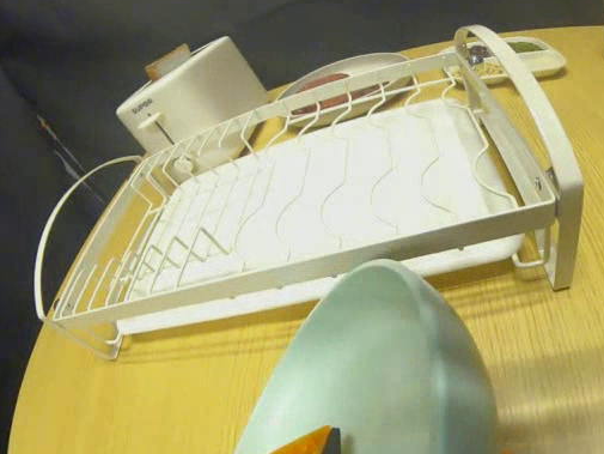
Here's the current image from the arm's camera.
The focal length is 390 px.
What depth does the camera see point (x=549, y=242) at?
1. 28.9 cm 2. 19.7 cm 3. 13.5 cm 4. 42.2 cm
2
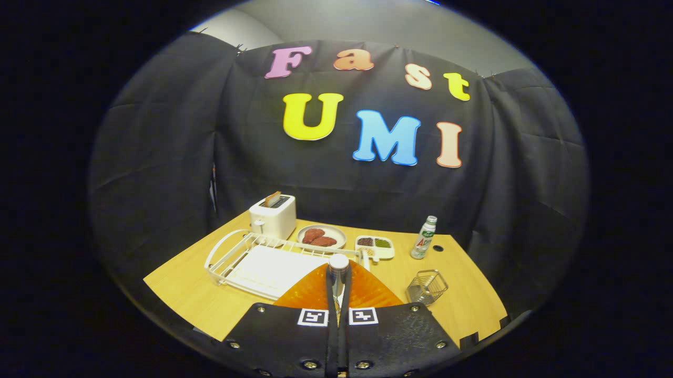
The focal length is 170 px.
What depth does the camera see point (x=203, y=251) at?
1. 46.0 cm 2. 105.6 cm 3. 69.7 cm
1
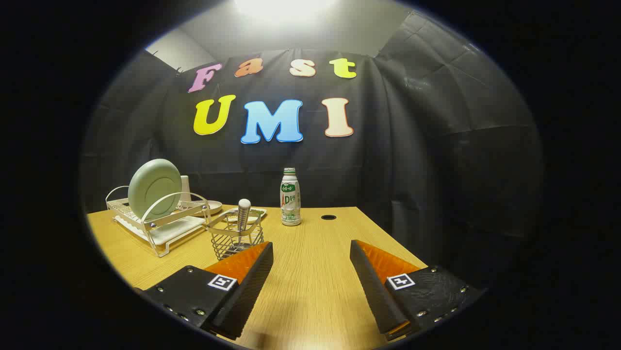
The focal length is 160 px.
What depth does the camera see the bare table at (x=310, y=291) at?
1. 17.3 cm 2. 8.6 cm 3. 12.2 cm
1
